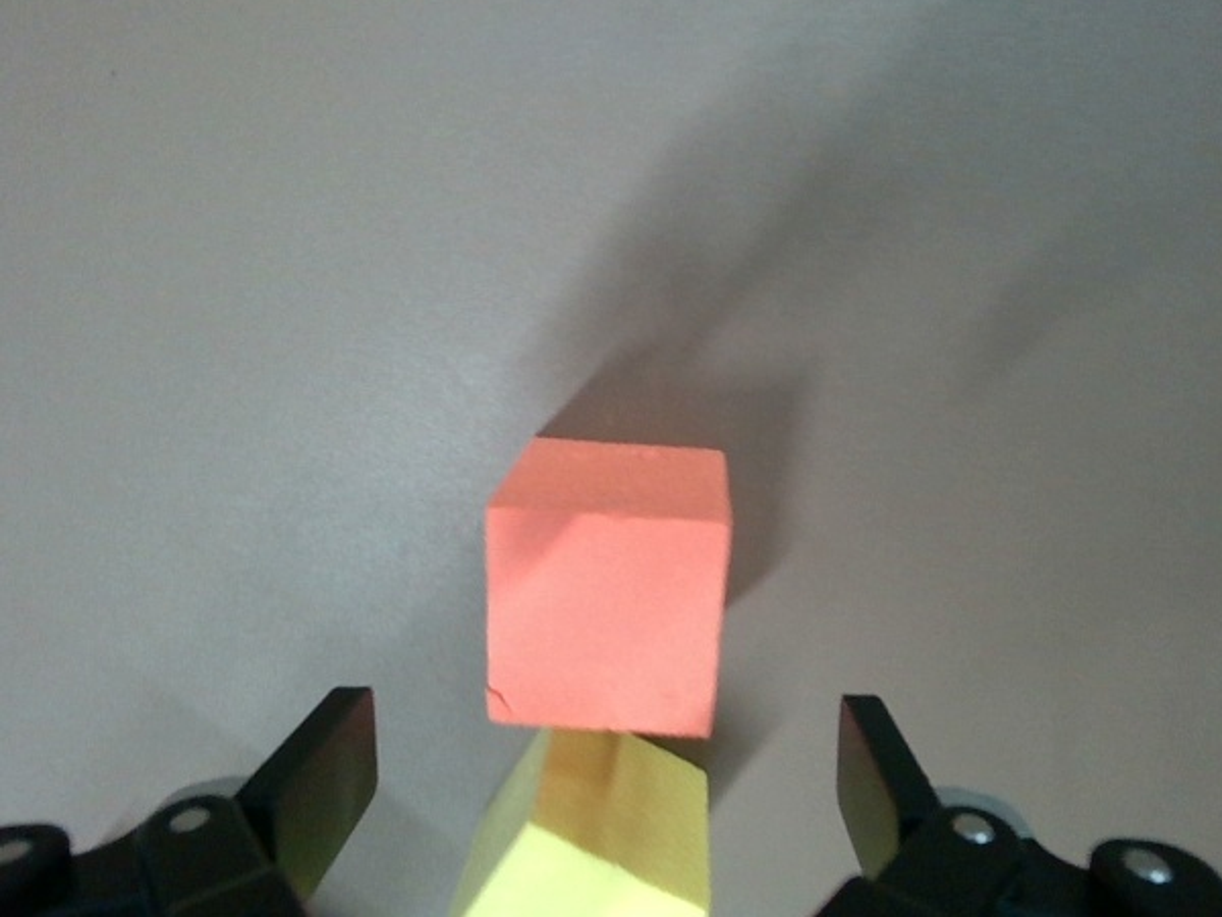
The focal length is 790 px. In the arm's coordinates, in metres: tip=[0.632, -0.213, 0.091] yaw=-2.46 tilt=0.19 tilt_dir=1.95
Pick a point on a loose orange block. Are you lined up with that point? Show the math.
Loose orange block: at (609, 587)
Going straight down, the gripper lands at: (625, 645)
Gap right in the picture ~ -0.002 m
Gap up in the picture ~ 0.016 m
Picture right, in the arm's axes = (cos(yaw), sin(yaw)) = (cos(-2.46), sin(-2.46)) = (-0.777, -0.630)
Picture up, in the arm's axes = (-sin(yaw), cos(yaw)) = (0.630, -0.777)
Move = gap right * picture right + gap up * picture up = -0.002 * (-0.777, -0.630) + 0.016 * (0.630, -0.777) = (0.012, -0.011) m
New position = tip + move = (0.632, -0.213) + (0.012, -0.011) = (0.644, -0.224) m
Length of the move = sqrt(0.012**2 + (-0.011)**2) = 0.016 m
Lined up (within 0.02 m)? 0.016 < 0.02, so yes
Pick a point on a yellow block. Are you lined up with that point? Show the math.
Yellow block: at (597, 836)
Going straight down, the gripper lands at: (625, 645)
Gap right in the picture ~ -0.011 m
Gap up in the picture ~ -0.069 m
Picture right, in the arm's axes = (cos(yaw), sin(yaw)) = (cos(-2.46), sin(-2.46)) = (-0.777, -0.630)
Picture up, in the arm's axes = (-sin(yaw), cos(yaw)) = (0.630, -0.777)
Move = gap right * picture right + gap up * picture up = -0.011 * (-0.777, -0.630) + (-0.069) * (0.630, -0.777) = (-0.035, 0.061) m
New position = tip + move = (0.632, -0.213) + (-0.035, 0.061) = (0.597, -0.152) m
Length of the move = sqrt((-0.035)**2 + 0.061**2) = 0.070 m
Lined up (within 0.02 m)? 0.070 >= 0.02, so no
